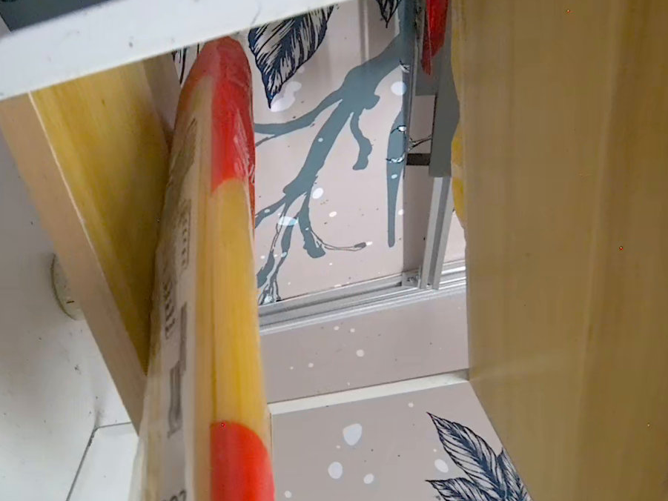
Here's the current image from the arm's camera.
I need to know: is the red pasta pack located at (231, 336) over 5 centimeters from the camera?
Yes

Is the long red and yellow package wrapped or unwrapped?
Wrapped in plastic

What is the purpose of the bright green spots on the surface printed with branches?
The spots on that surface are white, not bright green, and they appear to be part of the decorative pattern.

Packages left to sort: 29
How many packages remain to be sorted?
29 packages

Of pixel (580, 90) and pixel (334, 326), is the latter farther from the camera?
Yes

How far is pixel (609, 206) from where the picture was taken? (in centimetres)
20

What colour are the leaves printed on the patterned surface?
Dark navy blue

